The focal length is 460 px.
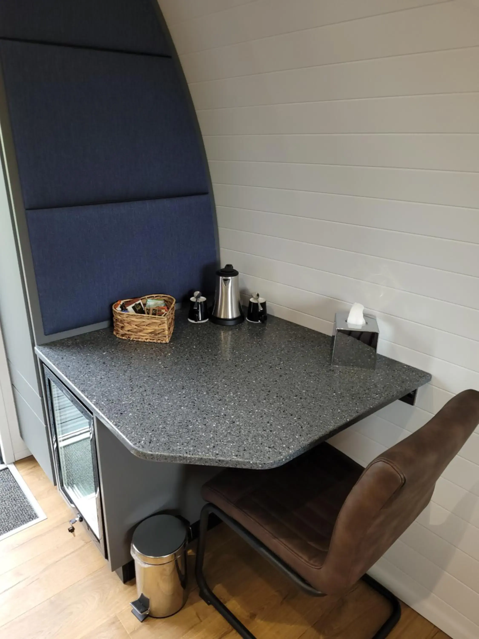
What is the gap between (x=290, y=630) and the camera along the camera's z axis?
4.86 ft

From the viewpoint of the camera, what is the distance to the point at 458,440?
1.03m

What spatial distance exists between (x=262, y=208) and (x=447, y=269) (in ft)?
2.41

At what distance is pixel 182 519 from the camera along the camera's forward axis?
5.12 ft

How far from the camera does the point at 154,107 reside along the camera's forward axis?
164cm

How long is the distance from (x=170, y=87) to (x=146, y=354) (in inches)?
38.0

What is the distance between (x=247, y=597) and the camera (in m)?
1.58

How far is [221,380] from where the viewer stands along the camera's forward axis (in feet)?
4.57

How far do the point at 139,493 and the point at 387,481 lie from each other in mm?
903

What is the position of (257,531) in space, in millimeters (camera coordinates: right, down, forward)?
(48, 577, 1245)

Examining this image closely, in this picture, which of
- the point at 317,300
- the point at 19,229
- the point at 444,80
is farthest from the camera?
the point at 317,300

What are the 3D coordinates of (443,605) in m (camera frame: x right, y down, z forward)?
(0.67, 0.93, 1.50)

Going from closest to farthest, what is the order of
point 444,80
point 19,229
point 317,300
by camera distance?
point 444,80 < point 19,229 < point 317,300

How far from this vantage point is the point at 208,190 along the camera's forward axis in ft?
6.22

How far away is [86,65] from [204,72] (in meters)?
0.39

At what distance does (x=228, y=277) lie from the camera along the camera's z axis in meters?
1.73

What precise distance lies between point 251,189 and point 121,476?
1.12 meters

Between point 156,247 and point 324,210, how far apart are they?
25.4 inches

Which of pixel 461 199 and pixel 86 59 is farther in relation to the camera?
pixel 86 59

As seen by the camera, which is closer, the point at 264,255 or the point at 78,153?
the point at 78,153

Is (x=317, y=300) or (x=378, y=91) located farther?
(x=317, y=300)

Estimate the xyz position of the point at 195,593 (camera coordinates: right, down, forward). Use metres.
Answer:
(-0.15, 0.95, 1.59)

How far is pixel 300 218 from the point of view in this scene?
163cm
